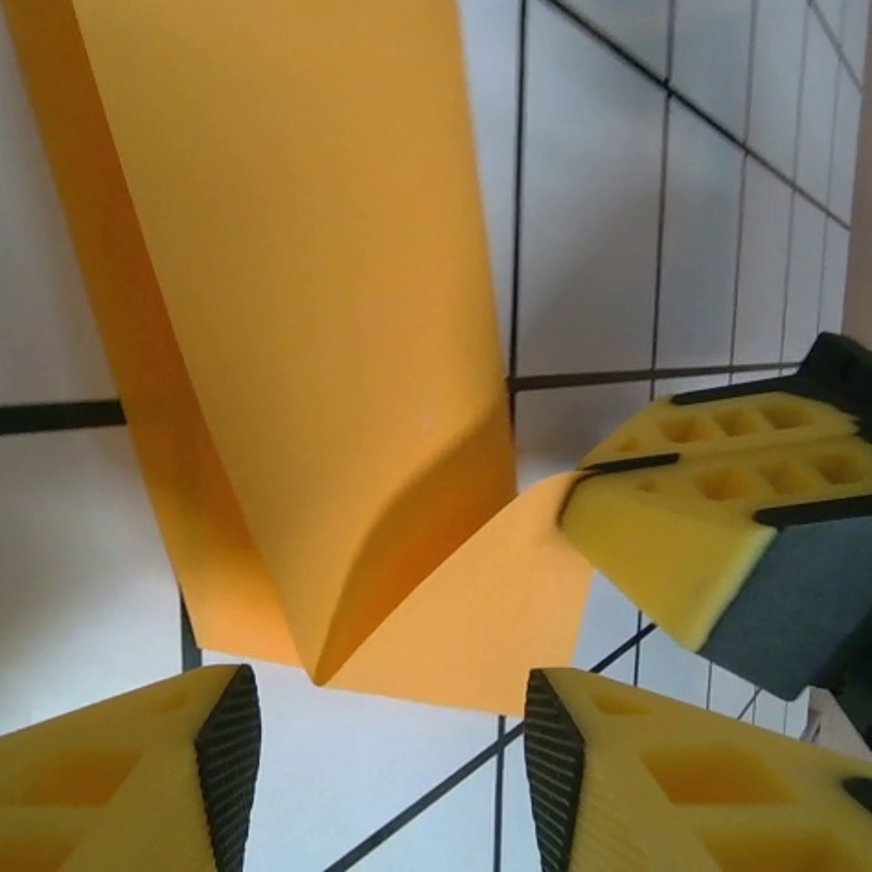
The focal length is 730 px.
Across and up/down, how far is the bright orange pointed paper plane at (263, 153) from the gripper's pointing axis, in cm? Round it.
Left 2 cm, up 6 cm.
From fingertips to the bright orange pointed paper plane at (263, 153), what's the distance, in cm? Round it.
About 9 cm.
